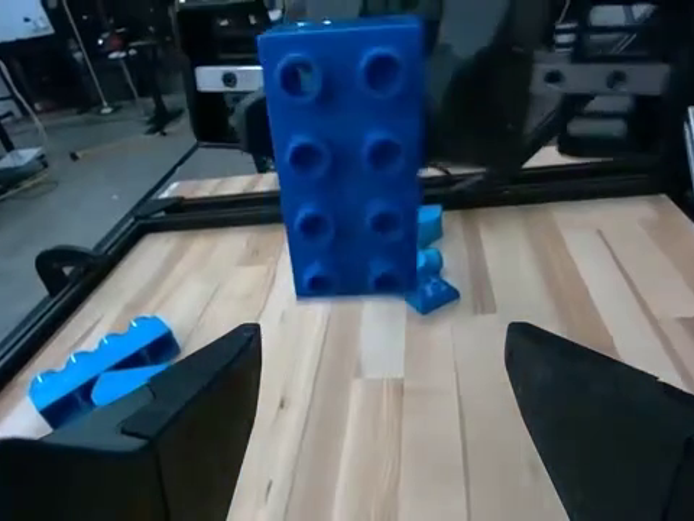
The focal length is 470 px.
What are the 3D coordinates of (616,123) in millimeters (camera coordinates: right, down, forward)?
(103, -52, 180)

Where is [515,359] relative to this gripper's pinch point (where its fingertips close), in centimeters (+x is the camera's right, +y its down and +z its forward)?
(2.9, 0.2, -0.7)

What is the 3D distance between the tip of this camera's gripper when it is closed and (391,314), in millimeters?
367

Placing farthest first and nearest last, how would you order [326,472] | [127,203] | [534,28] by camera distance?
[127,203]
[326,472]
[534,28]

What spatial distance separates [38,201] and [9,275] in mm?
1059

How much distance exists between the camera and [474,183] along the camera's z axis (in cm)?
62.1

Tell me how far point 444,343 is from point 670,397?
365mm

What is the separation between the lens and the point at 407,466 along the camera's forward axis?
13.06 inches

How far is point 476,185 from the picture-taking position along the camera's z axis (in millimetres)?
622

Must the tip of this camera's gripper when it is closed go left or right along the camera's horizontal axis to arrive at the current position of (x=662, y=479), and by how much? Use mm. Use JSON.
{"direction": "right", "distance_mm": 34}

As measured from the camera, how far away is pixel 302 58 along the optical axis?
3.76 inches

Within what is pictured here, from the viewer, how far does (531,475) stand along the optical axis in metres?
0.31

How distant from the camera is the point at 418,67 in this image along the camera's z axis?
9.6 cm

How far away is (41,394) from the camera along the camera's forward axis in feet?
1.32

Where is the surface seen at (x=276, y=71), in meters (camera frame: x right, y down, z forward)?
(-0.015, -0.039, 0.097)

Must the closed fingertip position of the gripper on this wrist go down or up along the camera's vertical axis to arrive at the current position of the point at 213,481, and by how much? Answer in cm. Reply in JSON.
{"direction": "down", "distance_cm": 1.7}

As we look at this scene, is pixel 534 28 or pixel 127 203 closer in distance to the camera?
pixel 534 28

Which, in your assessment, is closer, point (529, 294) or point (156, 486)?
point (156, 486)

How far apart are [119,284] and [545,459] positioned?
1.997 feet

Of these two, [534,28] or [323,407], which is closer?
[534,28]

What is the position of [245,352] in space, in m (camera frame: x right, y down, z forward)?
(-0.020, 0.018, 0.091)

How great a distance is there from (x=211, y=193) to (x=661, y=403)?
79.6 cm

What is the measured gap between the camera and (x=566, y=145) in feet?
0.60

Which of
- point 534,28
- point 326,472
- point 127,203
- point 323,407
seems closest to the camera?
point 534,28

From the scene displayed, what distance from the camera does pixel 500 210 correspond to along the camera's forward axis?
61.5 centimetres

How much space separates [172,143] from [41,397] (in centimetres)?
390.4

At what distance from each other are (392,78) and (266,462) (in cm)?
32.3
